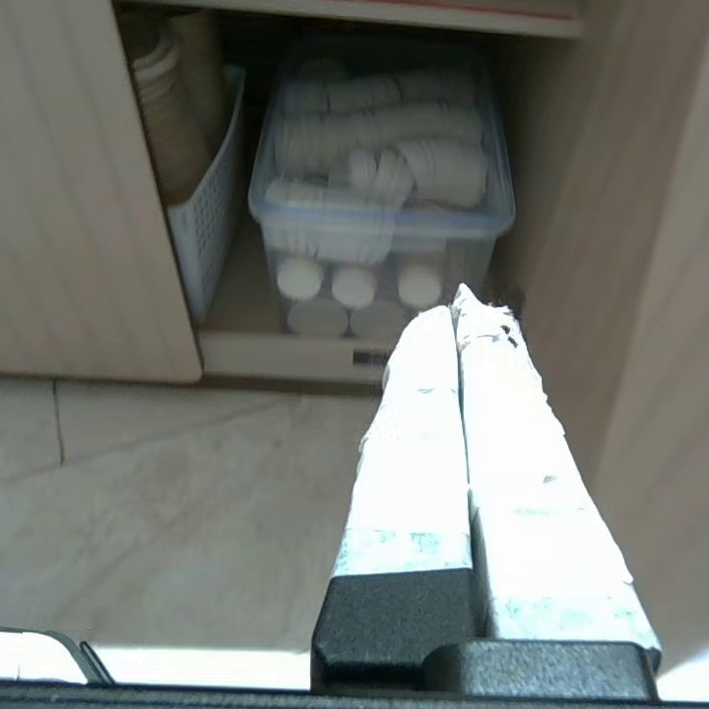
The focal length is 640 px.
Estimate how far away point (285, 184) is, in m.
0.74
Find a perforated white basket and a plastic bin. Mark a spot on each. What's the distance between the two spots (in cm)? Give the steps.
Perforated white basket: at (206, 215), depth ≈ 79.7 cm
Plastic bin: at (381, 193), depth ≈ 78.2 cm
Gap across the image ≈ 22.2 cm
Depth gap = 79.7 - 78.2 = 1.5 cm
Total distance = sqrt(gap across the image^2 + depth gap^2) = sqrt(22.2^2 + 1.5^2) = 22.3 cm
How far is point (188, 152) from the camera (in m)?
0.77
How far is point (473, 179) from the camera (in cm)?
83.0
